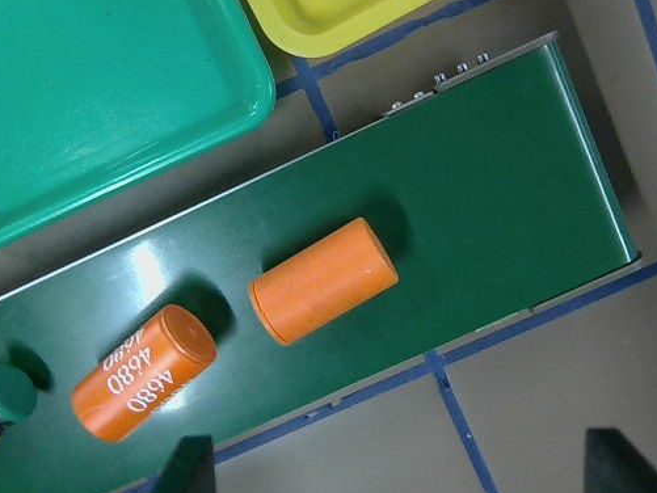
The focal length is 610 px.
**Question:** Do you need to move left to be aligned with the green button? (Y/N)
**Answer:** Y

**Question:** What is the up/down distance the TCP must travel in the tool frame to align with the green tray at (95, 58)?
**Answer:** The TCP, moving up or down in the tool frame to center on the green tray at (95, 58), needs to go 144 millimetres up.

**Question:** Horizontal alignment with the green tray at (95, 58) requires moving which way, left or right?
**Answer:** The lateral correction needed for the green tray at (95, 58) is to the left.

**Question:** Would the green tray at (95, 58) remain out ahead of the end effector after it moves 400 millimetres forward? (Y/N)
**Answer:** N

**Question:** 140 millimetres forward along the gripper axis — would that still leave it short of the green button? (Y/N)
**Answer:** Y

